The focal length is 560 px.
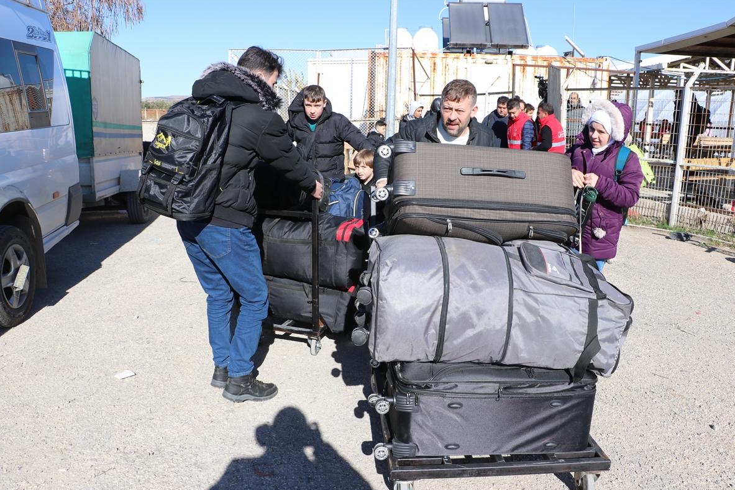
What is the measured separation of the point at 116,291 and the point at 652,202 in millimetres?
8841

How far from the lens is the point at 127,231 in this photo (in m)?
9.32

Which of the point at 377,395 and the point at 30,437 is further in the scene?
the point at 30,437

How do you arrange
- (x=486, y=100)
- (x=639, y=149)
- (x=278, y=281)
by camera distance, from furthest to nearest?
(x=486, y=100) > (x=639, y=149) > (x=278, y=281)

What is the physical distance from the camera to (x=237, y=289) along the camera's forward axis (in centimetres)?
357

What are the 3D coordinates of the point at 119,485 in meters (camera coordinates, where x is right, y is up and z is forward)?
(-1.26, -1.22, 2.85)

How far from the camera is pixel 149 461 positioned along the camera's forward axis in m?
3.05

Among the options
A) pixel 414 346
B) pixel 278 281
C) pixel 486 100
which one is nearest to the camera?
pixel 414 346

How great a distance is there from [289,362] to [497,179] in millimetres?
2342

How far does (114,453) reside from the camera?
10.2ft

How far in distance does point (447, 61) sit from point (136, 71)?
9687 mm

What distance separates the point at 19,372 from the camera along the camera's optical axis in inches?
161

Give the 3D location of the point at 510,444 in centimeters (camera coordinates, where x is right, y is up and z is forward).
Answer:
(66, -92, 259)

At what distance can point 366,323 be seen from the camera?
9.08ft

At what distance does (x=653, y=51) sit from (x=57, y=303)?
12769 millimetres

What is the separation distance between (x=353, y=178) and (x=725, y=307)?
13.2ft

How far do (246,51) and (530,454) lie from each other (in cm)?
284

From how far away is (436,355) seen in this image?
242 centimetres

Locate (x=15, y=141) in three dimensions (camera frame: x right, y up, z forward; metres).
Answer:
(-3.06, 0.90, 4.87)

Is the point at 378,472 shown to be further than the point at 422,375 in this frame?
Yes

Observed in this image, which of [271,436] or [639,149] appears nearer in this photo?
[271,436]

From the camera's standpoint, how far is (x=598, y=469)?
2.57 m

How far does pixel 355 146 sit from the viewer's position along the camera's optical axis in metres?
5.29
